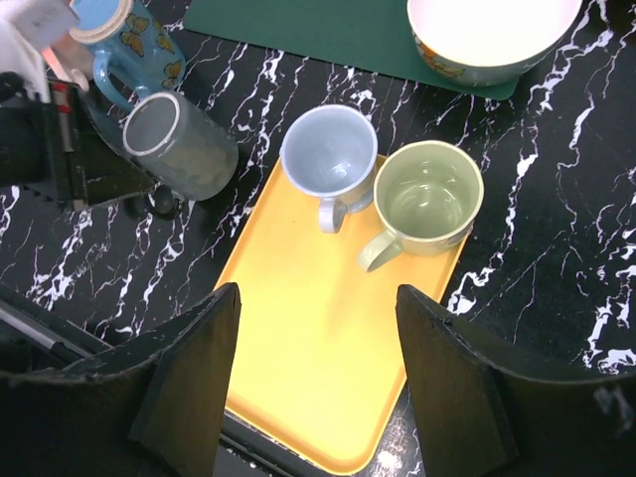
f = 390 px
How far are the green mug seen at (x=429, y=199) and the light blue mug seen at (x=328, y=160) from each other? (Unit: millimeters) Around 111 mm, point to point.
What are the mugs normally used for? Drinking hot beverages
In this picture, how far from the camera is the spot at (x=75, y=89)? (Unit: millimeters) It's roughly 284 mm from the lens.
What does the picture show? Two mugs sit on a yellow-orange tray on a black marble-patterned surface, with more mugs, a bowl, a green mat and another gripper around it, and dark gripper fingers in the foreground.
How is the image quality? The scene is well lit and mostly in focus, with some blur on the gripper at the left.
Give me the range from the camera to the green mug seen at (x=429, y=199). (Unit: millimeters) Looks like 397 mm.
